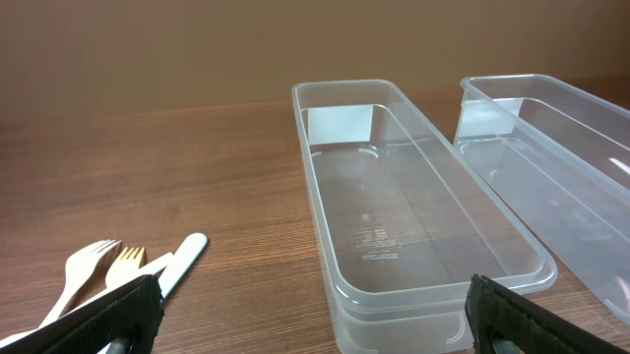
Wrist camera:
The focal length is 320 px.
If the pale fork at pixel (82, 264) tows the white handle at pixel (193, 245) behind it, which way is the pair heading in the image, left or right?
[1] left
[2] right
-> 1
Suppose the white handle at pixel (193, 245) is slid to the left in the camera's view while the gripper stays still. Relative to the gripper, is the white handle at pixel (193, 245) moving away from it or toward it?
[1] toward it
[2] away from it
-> 2
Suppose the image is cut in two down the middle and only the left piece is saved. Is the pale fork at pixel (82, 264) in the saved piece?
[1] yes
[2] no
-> 1
